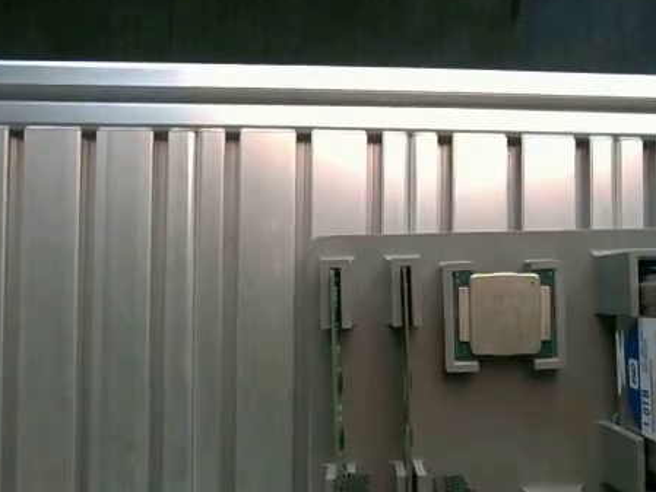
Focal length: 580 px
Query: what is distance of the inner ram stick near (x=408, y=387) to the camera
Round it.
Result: 30 cm
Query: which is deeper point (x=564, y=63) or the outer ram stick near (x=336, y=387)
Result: Point (x=564, y=63)
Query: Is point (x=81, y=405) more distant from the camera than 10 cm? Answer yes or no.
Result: Yes
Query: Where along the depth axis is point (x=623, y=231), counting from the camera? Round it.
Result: 31 cm
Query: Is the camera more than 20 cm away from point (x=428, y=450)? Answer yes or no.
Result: Yes
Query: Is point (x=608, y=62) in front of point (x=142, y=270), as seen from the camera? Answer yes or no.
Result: No
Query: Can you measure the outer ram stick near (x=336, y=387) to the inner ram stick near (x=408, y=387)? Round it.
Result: 4 cm
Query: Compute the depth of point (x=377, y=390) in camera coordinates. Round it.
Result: 31 cm
